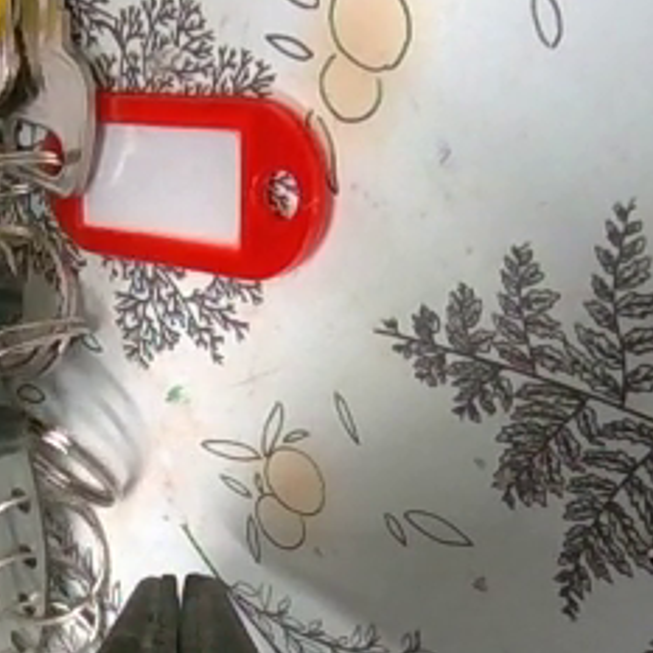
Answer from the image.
- Suppose I flip the picture like a mirror. Where does the silver key at [63, 88] land relative to the red tag at [205, 180]: left or right?
A) right
B) left
- A
- After rotating the image 180 degrees, does the silver key at [63, 88] appear to the left of the red tag at [205, 180]?
A) yes
B) no
- B
